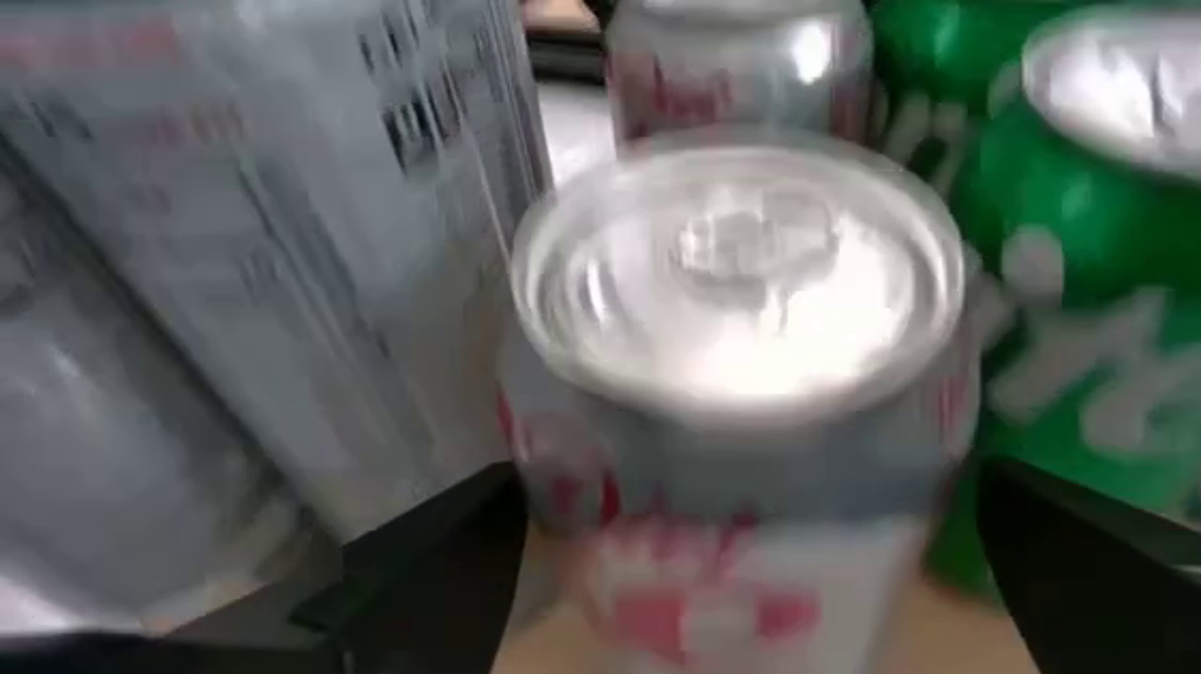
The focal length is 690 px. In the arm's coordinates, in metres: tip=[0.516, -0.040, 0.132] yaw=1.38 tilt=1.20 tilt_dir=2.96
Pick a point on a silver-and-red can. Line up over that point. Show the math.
Silver-and-red can: at (737, 407)
Spot straight below the gripper: (749, 502)
Offset right in the picture ≈ -0.004 m
Offset up in the picture ≈ -0.016 m (measured in the arm's xy plane; from this camera angle, the point appears above the landing spot)
Picture right, in the arm's axes = (cos(yaw), sin(yaw)) = (cos(1.38), sin(1.38)) = (0.190, 0.982)
Picture up, in the arm's axes = (-sin(yaw), cos(yaw)) = (-0.982, 0.190)
Move = offset right * picture right + offset up * picture up = -0.004 * (0.190, 0.982) + (-0.016) * (-0.982, 0.190) = (0.015, -0.007) m
New position = tip + move = (0.516, -0.040) + (0.015, -0.007) = (0.531, -0.047) m
Length of the move = sqrt(0.015^2 + (-0.007)^2) = 0.017 m
Lined up already (within 0.02 m)? 0.017 < 0.02, so yes
